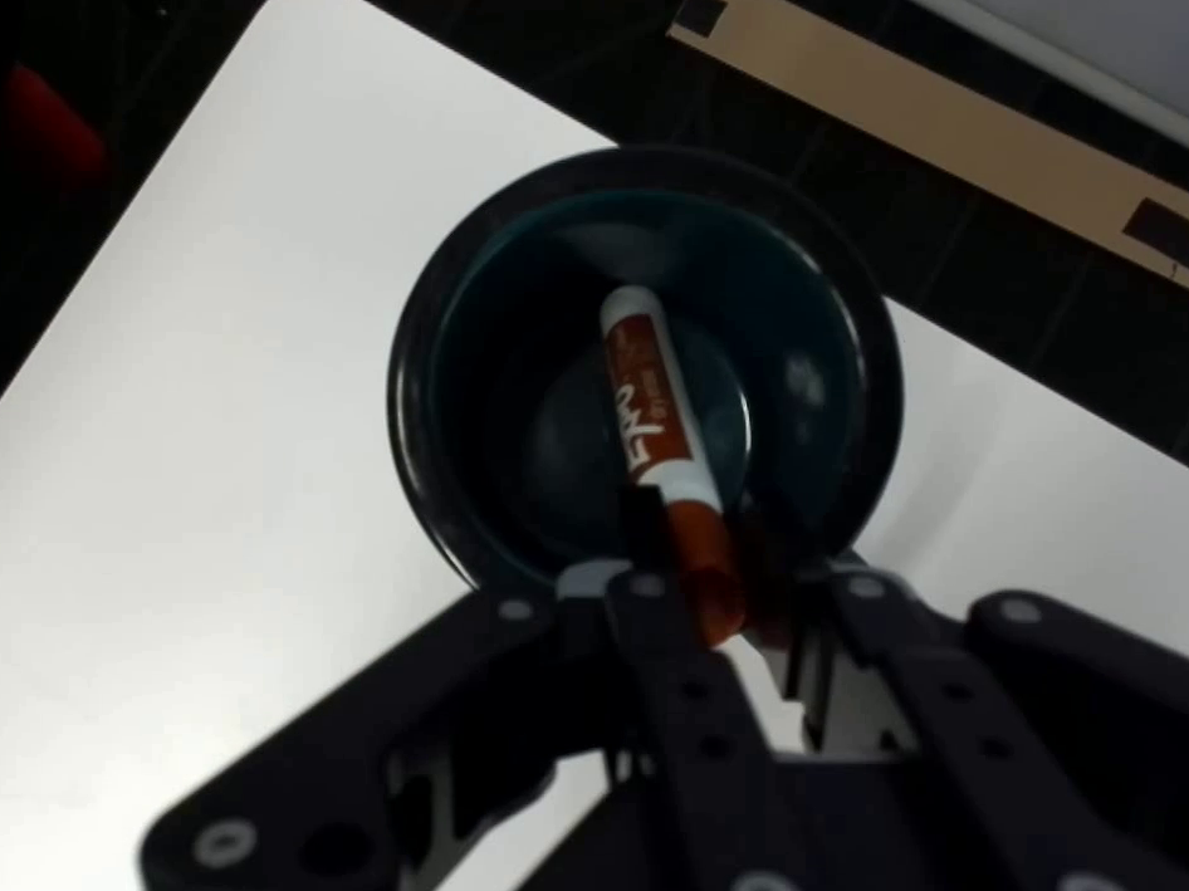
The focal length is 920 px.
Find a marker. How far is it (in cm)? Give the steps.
Position in the image: (646, 385)
Endpoints: (630, 478), (704, 454)
Size in pixels = √((704 - 630)² + (478 - 454)²) = 78 px
Actual size ≈ 1.6 cm
Depth = focal length · actual size / size in pixels = 920 · 1.6 / 78 = 18.9 cm
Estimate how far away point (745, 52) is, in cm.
108.2
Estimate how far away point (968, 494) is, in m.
0.28
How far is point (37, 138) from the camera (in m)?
0.36
